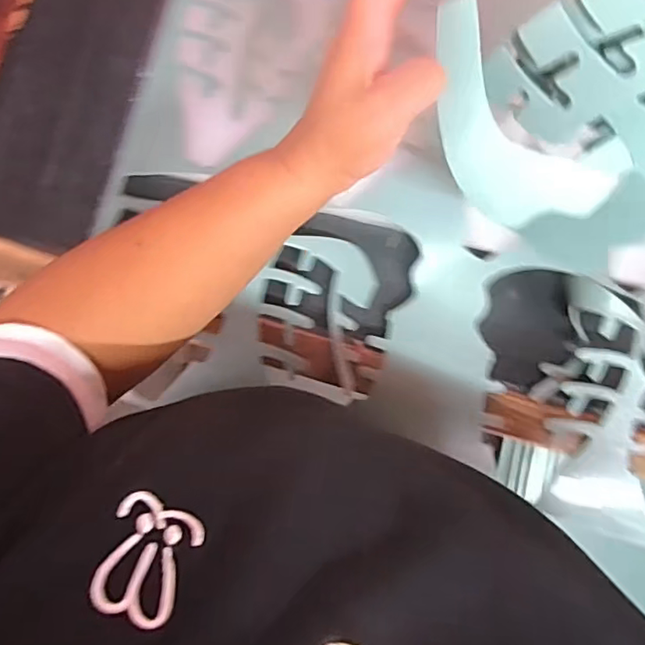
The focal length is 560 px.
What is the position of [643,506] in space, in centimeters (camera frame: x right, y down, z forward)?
(25.4, 14.2, 48.6)

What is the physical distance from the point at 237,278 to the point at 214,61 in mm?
232

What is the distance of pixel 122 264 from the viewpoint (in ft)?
0.895

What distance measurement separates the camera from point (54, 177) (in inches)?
17.14

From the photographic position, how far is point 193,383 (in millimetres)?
435

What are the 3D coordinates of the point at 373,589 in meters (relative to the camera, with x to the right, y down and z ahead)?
(0.017, 0.092, 0.210)

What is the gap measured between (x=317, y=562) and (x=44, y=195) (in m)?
0.368

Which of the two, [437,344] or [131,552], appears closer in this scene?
[131,552]

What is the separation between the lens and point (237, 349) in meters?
0.437

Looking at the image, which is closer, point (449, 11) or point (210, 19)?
point (449, 11)

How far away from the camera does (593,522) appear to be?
1.646ft

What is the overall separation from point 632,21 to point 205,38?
1.055 feet

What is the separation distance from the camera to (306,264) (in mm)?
445

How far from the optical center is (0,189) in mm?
425

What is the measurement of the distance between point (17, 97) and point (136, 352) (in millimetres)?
290

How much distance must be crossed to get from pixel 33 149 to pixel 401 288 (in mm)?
327

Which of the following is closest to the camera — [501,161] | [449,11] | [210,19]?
[449,11]

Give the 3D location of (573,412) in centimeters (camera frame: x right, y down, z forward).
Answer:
(19.8, 6.8, 47.0)

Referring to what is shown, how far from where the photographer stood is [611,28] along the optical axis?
22.7cm

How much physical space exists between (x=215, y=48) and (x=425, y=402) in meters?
0.333

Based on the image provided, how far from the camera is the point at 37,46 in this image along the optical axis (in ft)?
1.419

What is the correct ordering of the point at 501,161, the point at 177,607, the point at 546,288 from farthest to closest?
the point at 546,288
the point at 501,161
the point at 177,607

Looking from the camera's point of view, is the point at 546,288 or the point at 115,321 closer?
the point at 115,321
